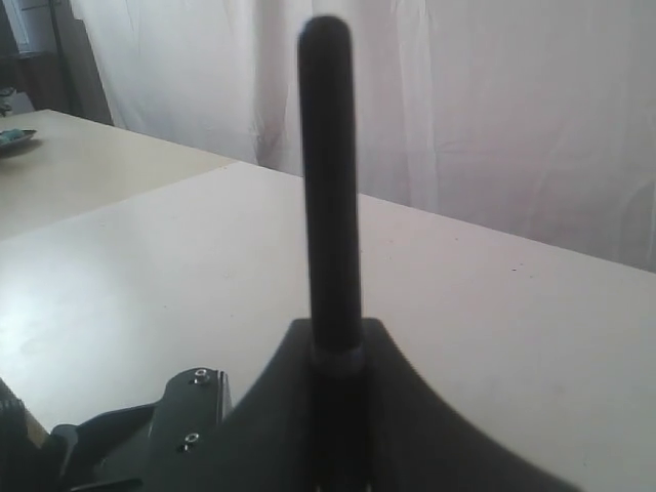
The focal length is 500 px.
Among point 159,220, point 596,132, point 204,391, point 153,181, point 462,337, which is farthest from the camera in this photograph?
point 153,181

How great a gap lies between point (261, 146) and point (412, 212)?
0.562 m

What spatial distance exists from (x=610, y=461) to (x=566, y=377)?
0.269 ft

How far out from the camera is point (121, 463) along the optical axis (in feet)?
0.666

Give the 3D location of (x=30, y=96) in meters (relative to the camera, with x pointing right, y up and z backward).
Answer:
(-1.642, 0.707, -2.823)

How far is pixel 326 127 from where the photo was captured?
0.081 meters

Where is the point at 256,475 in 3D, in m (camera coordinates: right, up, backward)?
(-0.009, -0.031, -0.064)

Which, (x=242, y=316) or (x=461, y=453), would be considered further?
(x=242, y=316)

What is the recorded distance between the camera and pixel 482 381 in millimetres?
420

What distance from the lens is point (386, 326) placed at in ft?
1.646

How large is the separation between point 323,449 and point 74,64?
2.510 m

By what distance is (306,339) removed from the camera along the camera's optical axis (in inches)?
4.28

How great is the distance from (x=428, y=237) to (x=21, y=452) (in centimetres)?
54.8

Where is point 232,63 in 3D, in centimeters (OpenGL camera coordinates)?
(-22.1, 37.7, -118.3)

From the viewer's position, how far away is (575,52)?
61.5cm

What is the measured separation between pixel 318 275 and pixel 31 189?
1175 millimetres

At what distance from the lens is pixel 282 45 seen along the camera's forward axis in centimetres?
102.7

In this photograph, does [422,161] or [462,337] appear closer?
[462,337]

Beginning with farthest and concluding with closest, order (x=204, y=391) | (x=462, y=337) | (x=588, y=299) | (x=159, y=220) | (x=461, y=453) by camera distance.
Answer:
(x=159, y=220) → (x=588, y=299) → (x=462, y=337) → (x=204, y=391) → (x=461, y=453)

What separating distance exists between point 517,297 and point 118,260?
522 millimetres

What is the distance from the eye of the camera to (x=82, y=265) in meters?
0.704

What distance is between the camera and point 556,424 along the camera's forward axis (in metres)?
0.374

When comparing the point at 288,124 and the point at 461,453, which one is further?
the point at 288,124
